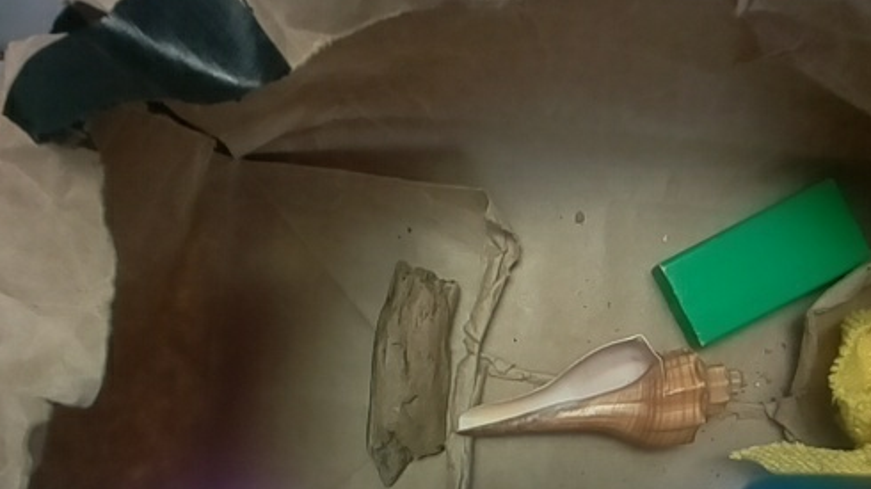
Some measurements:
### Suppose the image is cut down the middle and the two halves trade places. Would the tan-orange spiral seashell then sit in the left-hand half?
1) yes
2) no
1

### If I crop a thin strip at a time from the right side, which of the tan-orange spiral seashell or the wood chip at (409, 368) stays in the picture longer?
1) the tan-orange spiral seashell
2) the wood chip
2

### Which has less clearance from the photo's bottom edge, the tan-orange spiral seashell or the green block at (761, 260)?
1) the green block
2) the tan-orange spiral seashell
2

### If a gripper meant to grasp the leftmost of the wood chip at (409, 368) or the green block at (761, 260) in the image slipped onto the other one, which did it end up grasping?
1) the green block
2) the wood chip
1

